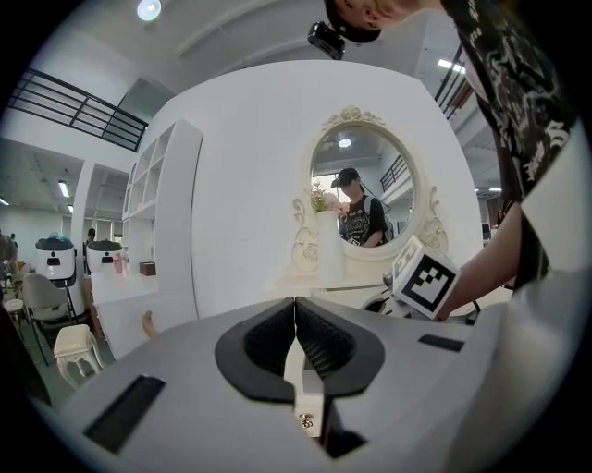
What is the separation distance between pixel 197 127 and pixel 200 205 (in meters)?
0.814

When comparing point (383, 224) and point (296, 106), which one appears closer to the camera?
point (383, 224)

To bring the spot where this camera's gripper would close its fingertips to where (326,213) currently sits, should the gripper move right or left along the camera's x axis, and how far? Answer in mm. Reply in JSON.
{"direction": "right", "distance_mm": 98}

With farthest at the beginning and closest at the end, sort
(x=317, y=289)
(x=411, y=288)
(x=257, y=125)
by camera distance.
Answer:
(x=257, y=125) → (x=317, y=289) → (x=411, y=288)

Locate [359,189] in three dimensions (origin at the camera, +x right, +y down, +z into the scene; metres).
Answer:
(0.275, -0.186, 0.552)

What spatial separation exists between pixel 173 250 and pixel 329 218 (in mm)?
883

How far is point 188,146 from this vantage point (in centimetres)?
74.2

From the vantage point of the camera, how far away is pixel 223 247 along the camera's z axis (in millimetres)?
704

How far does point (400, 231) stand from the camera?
0.480 metres

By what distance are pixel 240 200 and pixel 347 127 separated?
24.89 inches

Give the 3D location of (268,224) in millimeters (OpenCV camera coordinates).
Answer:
(-119, -37, 618)

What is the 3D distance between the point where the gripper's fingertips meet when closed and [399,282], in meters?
0.119

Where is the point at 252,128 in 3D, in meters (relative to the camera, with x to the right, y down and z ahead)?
(-0.255, -0.618, 0.693)

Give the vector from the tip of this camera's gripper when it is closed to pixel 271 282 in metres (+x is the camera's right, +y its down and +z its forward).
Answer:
(-0.114, 0.168, 0.491)

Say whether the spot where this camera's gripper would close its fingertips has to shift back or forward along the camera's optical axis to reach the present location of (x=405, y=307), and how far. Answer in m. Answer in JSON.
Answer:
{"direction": "forward", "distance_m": 0.030}

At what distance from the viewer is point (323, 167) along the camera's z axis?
59.5 cm

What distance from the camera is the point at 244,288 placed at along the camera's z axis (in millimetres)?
649

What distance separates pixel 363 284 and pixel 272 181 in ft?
1.832

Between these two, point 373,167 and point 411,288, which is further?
point 373,167

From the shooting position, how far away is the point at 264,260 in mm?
617

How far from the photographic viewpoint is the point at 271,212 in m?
0.616

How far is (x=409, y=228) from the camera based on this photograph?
449 mm

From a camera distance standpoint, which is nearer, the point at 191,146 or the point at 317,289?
the point at 317,289

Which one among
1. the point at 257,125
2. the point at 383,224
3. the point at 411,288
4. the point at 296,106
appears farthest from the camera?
the point at 257,125

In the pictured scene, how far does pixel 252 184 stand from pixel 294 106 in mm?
502

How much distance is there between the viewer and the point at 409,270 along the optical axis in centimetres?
12.9

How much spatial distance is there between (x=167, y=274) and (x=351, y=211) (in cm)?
102.6
